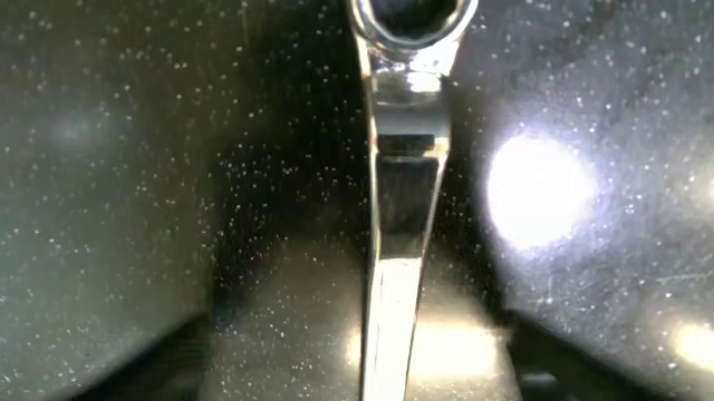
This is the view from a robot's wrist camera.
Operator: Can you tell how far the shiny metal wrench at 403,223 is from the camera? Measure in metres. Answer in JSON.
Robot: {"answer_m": 0.084}
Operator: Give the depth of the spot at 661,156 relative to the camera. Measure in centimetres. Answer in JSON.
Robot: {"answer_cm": 7.9}
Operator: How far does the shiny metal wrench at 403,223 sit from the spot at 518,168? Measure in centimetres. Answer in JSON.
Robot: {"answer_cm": 2.8}
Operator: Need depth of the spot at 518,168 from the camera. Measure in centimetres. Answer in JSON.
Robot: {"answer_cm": 8.0}
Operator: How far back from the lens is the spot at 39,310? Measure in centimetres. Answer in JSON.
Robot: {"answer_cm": 9.8}
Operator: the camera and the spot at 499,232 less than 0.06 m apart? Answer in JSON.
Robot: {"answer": false}
